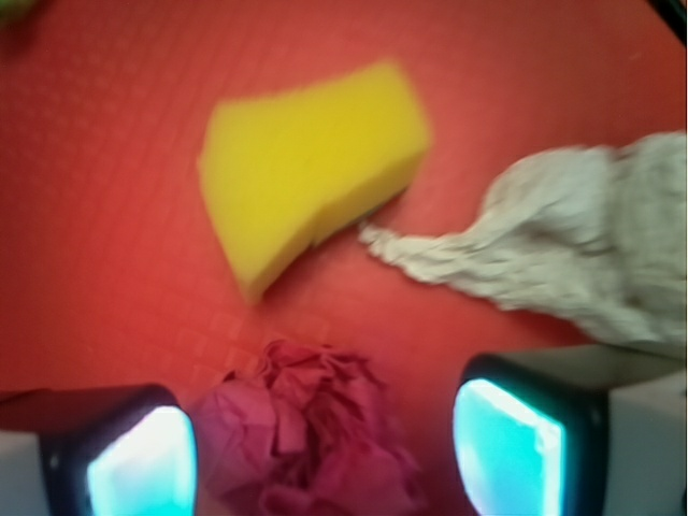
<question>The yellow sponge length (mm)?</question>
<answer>55 mm</answer>
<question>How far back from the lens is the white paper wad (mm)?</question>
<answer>94 mm</answer>
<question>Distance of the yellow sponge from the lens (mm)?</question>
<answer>77 mm</answer>
